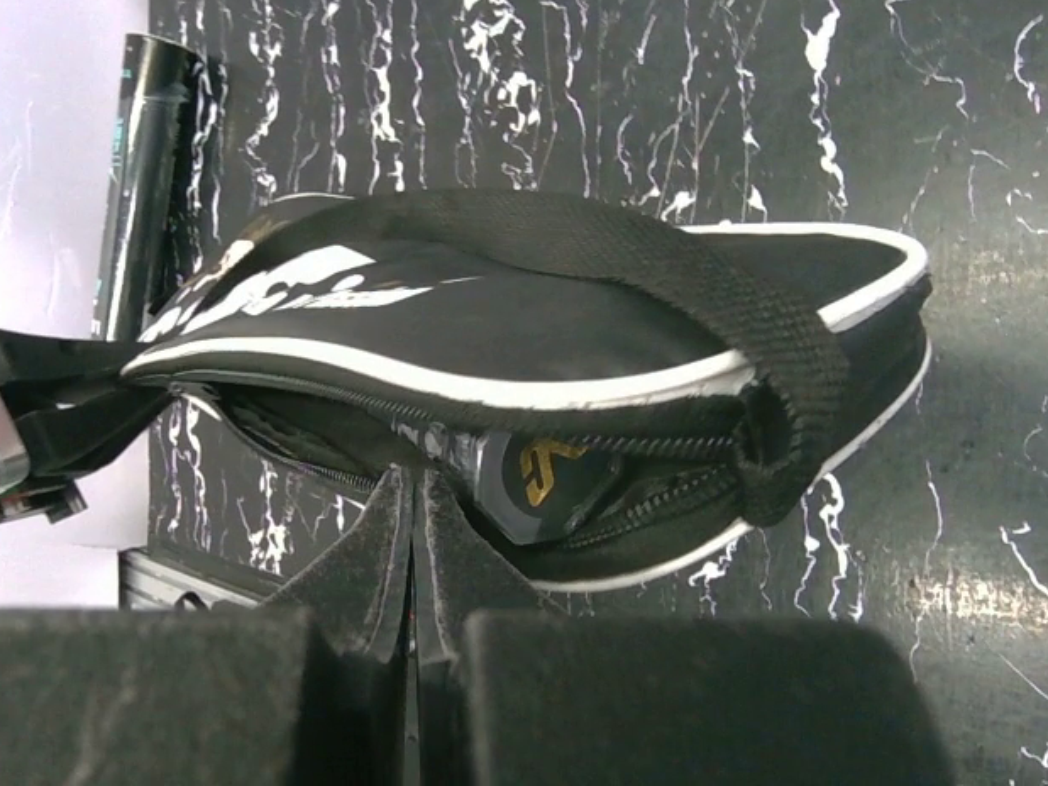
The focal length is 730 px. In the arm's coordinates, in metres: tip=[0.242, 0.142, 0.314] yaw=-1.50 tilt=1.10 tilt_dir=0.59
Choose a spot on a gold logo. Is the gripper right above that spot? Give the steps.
Gold logo: pixel (534, 473)
Spot straight below the gripper: (835, 437)
Gap right in the picture ~ 0.022 m (measured parallel to the ground, though from here the point appears left of the landing spot)
Gap up in the picture ~ 0.003 m
Picture right, in the arm's axes = (cos(yaw), sin(yaw)) = (cos(-1.50), sin(-1.50)) = (0.071, -0.997)
Picture up, in the arm's axes = (-sin(yaw), cos(yaw)) = (0.997, 0.071)
Move = gap right * picture right + gap up * picture up = 0.022 * (0.071, -0.997) + 0.003 * (0.997, 0.071) = (0.005, -0.022) m
Target = tip + move = (0.242, 0.142) + (0.005, -0.022) = (0.247, 0.120) m
Distance to move = sqrt(0.005**2 + (-0.022)**2) = 0.023 m
Lined up (within 0.02 m)? 0.023 >= 0.02, so no
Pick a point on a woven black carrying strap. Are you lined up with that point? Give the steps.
Woven black carrying strap: pixel (554, 234)
Spot straight below the gripper: (835, 437)
Gap right in the picture ~ 0.016 m (measured parallel to the ground, though from here the point appears left of the landing spot)
Gap up in the picture ~ 0.054 m
Picture right, in the arm's axes = (cos(yaw), sin(yaw)) = (cos(-1.50), sin(-1.50)) = (0.071, -0.997)
Picture up, in the arm's axes = (-sin(yaw), cos(yaw)) = (0.997, 0.071)
Move = gap right * picture right + gap up * picture up = 0.016 * (0.071, -0.997) + 0.054 * (0.997, 0.071) = (0.055, -0.012) m
Target = tip + move = (0.242, 0.142) + (0.055, -0.012) = (0.297, 0.130) m
Distance to move = sqrt(0.055**2 + (-0.012)**2) = 0.056 m
Lined up (within 0.02 m)? 0.056 >= 0.02, so no
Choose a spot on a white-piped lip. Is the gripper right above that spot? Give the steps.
White-piped lip: pixel (718, 375)
Spot straight below the gripper: (835, 437)
Gap right in the picture ~ 0.061 m (measured parallel to the ground, though from here the point appears left of the landing spot)
Gap up in the picture ~ 0.022 m
Picture right, in the arm's axes = (cos(yaw), sin(yaw)) = (cos(-1.50), sin(-1.50)) = (0.071, -0.997)
Picture up, in the arm's axes = (-sin(yaw), cos(yaw)) = (0.997, 0.071)
Move = gap right * picture right + gap up * picture up = 0.061 * (0.071, -0.997) + 0.022 * (0.997, 0.071) = (0.026, -0.059) m
Target = tip + move = (0.242, 0.142) + (0.026, -0.059) = (0.268, 0.083) m
Distance to move = sqrt(0.026**2 + (-0.059)**2) = 0.064 m
Lined up (within 0.02 m)? 0.064 >= 0.02, so no
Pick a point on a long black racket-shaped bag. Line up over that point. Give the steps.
Long black racket-shaped bag: pixel (639, 370)
Spot straight below the gripper: (835, 437)
Gap right in the picture ~ 0.049 m (measured parallel to the ground, though from here the point appears left of the landing spot)
Gap up in the picture ~ 0.023 m
Picture right, in the arm's axes = (cos(yaw), sin(yaw)) = (cos(-1.50), sin(-1.50)) = (0.071, -0.997)
Picture up, in the arm's axes = (-sin(yaw), cos(yaw)) = (0.997, 0.071)
Move = gap right * picture right + gap up * picture up = 0.049 * (0.071, -0.997) + 0.023 * (0.997, 0.071) = (0.026, -0.047) m
Target = tip + move = (0.242, 0.142) + (0.026, -0.047) = (0.268, 0.095) m
Distance to move = sqrt(0.026**2 + (-0.047)**2) = 0.054 m
Lined up already (within 0.02 m)? 0.054 >= 0.02, so no
